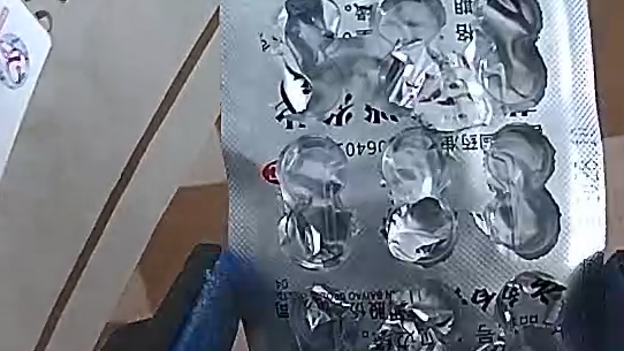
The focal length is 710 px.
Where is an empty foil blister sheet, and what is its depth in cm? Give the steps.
Pixel: (416, 216)
Edge pixels: (251, 259), (605, 231)
Size in pixels = sqrt((605 - 251)**2 + (259 - 231)**2) = 355 px
Actual size ~ 5.8 cm
Distance = focal length * actual size / size in pixels = 710 * 5.8 / 355 = 11.6 cm
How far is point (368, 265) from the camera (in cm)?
11.0
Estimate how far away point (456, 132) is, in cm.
11.3
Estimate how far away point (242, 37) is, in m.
0.118
